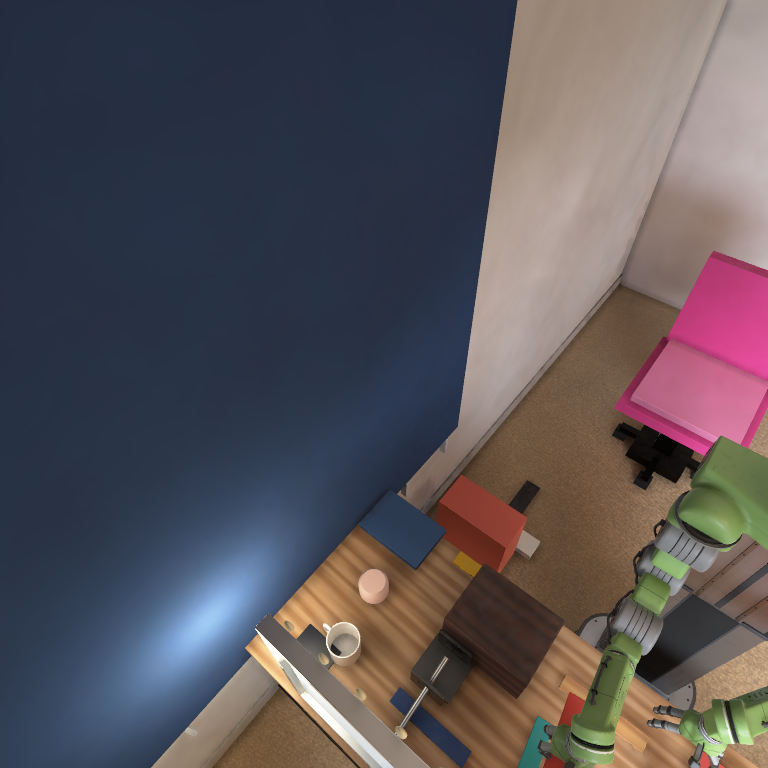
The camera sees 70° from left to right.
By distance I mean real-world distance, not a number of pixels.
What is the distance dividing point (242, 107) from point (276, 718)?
2328 millimetres

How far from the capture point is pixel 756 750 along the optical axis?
216.7cm

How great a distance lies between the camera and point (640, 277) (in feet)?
12.639

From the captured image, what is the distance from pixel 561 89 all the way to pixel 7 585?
1875 millimetres

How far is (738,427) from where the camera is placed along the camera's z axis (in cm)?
246.0

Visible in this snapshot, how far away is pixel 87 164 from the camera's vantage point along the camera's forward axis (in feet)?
2.167

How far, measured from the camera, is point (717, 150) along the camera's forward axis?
121.09 inches

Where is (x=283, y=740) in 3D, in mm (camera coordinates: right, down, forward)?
(-406, 1441, 2221)

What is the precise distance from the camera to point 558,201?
7.115 feet

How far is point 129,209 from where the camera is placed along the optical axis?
73.0 cm

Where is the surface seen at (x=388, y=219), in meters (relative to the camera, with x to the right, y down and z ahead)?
(0.010, -0.364, 1.215)

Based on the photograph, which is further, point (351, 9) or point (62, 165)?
point (351, 9)

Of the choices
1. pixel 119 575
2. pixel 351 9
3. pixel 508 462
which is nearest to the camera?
pixel 351 9

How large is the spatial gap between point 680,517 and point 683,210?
287.7 centimetres

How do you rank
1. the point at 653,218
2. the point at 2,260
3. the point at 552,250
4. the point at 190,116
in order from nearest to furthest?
1. the point at 2,260
2. the point at 190,116
3. the point at 552,250
4. the point at 653,218

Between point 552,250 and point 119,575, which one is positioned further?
point 552,250

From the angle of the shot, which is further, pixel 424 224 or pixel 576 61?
pixel 576 61

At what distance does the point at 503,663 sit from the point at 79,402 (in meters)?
1.309

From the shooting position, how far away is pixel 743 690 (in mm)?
2302

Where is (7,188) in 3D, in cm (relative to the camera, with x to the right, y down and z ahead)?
(-41.5, -21.6, 60.7)

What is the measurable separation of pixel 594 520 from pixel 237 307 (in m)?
2.415

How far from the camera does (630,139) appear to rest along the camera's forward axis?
2.522 metres

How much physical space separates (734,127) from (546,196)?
1.720 metres
